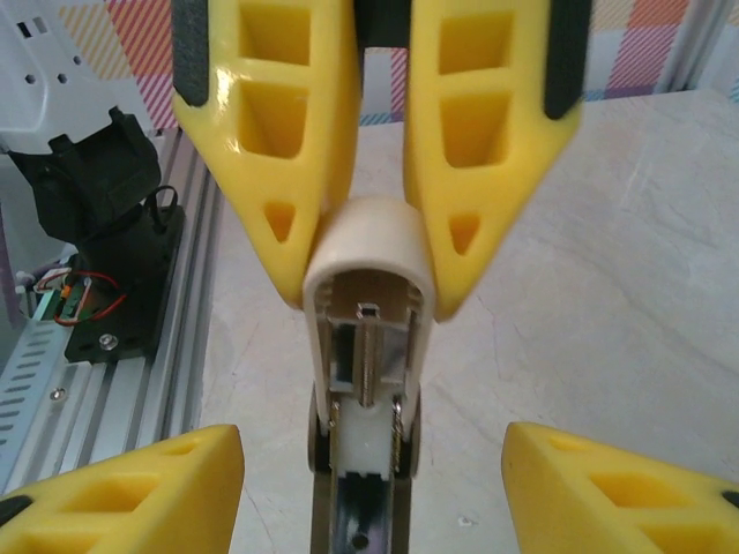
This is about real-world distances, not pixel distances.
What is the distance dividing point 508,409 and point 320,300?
0.274 m

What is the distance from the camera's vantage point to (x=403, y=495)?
109 mm

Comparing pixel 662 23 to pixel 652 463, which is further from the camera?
pixel 662 23

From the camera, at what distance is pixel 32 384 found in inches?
13.55

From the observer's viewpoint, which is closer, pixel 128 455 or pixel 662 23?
pixel 128 455

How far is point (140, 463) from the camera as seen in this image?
0.239 feet

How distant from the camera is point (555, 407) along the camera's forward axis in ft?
1.019

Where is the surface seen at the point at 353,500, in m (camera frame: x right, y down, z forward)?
(-0.002, 0.052, 0.106)

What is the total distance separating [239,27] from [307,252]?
3.6 cm

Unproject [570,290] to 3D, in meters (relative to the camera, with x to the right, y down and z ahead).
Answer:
(0.178, 0.010, 0.389)

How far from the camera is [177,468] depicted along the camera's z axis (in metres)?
0.071

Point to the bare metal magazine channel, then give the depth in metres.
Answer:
(364,514), 0.106 metres

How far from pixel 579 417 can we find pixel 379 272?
0.935ft

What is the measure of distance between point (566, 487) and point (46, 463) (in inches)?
13.69

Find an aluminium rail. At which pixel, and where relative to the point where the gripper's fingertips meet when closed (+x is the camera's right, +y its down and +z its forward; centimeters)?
[110, 381], offset (-19.6, 4.4, 25.2)

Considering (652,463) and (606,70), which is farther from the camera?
(606,70)

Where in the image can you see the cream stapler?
[367,260]

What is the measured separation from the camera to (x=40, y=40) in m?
0.276

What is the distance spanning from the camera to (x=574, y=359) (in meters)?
0.338

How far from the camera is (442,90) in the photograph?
0.222 ft
